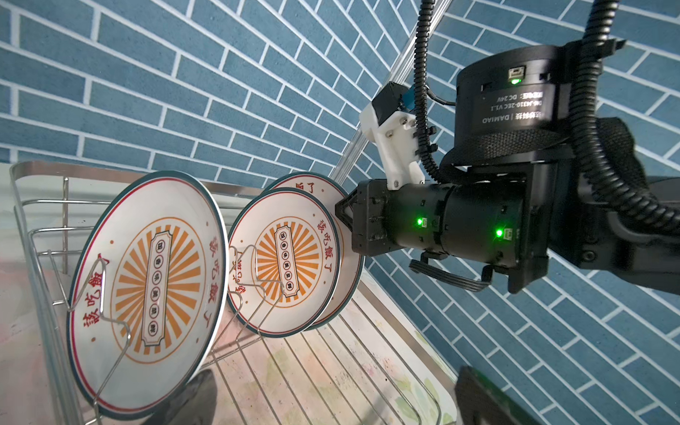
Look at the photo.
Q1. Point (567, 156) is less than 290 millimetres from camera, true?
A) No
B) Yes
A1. B

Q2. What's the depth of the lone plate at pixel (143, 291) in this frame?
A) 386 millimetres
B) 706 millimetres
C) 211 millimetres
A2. C

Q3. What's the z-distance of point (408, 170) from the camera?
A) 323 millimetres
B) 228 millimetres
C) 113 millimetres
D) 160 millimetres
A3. B

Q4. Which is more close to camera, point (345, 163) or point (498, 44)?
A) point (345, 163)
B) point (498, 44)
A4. B

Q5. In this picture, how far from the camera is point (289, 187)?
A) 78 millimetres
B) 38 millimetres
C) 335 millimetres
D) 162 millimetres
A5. C

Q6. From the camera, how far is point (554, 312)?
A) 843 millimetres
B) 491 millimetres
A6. B

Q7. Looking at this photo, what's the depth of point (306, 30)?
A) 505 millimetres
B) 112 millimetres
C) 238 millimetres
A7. A

